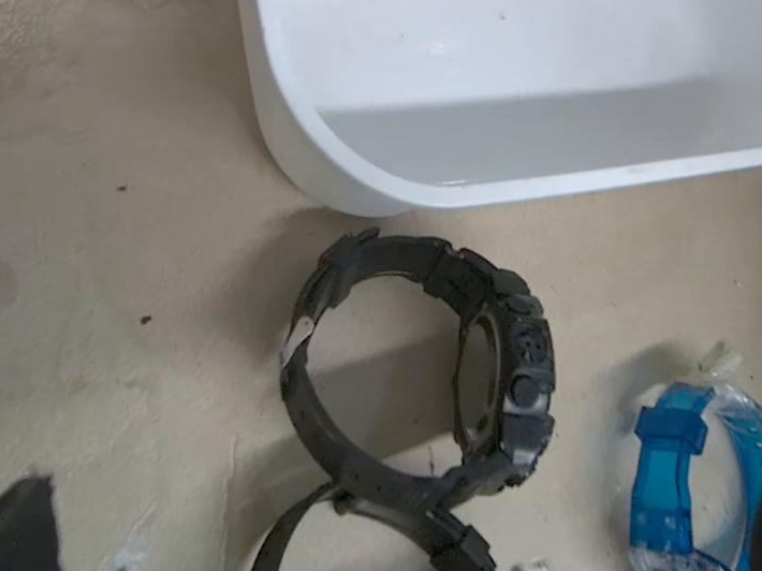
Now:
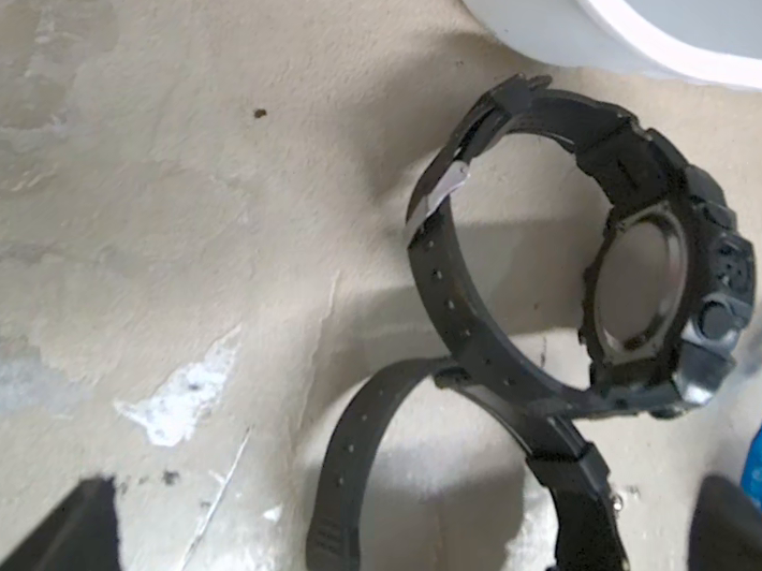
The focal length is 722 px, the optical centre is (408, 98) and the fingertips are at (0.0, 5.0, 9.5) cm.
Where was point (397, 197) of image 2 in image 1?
[273, 358]
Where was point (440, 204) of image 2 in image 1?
[293, 355]
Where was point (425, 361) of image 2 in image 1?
[315, 492]
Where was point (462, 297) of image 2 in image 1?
[322, 428]
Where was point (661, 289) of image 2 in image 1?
[490, 377]
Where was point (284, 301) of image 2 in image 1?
[191, 473]
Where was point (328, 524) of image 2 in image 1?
out of view
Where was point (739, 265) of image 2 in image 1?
[537, 340]
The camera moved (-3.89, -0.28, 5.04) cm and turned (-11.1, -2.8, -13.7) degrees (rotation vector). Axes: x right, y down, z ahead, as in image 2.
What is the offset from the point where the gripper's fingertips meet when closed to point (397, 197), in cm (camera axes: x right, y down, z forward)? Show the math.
In image 1: (273, 358)
Lens distortion: small
Corrected for the turn = (273, 358) rotated by (11.1, 2.8, 13.7) degrees = (276, 176)
Disparity in x = 276 - 397 = -121 px
Pixels from centre = 276 - 408 = -132 px
Depth = (focal length * move right - pixels from centre * move ahead) / disparity = (722 * (-3.89) - (-132) * 5.04) / (-121) = (-2808.58 - (-665.28)) / (-121) = -2143.3 / (-121) = 17.7 cm
Right of the camera = (x - centre x) * depth / focal length = (397 - 408) * 17.7 / 722 = -0.3 cm
Down from the camera = (y - centre y) * depth / focal length = (197 - 98) * 17.7 / 722 = 2.4 cm
From the fingertips = (right, down, depth) - fingertips = (-0.3, 2.4, 17.7) - (0.0, 5.0, 9.5) = (-0.3, -2.6, 8.2) cm
Would closing now pinch that exact spot? no
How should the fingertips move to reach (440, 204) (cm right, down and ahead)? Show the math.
In image 1: (293, 355)
Lens distortion: small
Corrected for the turn = (293, 355) rotated by (11.1, 2.8, 13.7) degrees = (295, 178)
Disparity in x = 295 - 440 = -145 px
Pixels from centre = 295 - 408 = -113 px
Depth = (focal length * move right - pixels from centre * move ahead) / disparity = (722 * (-3.89) - (-113) * 5.04) / (-145) = (-2808.58 - (-569.52)) / (-145) = -2239.06 / (-145) = 15.4 cm
Right of the camera ≈ 0.7 cm
Down from the camera ≈ 2.1 cm
From the fingertips = (right, down, depth) - fingertips = (0.7, 2.1, 15.4) - (0.0, 5.0, 9.5) = (0.7, -2.9, 5.9) cm
Would closing now pinch that exact spot? no
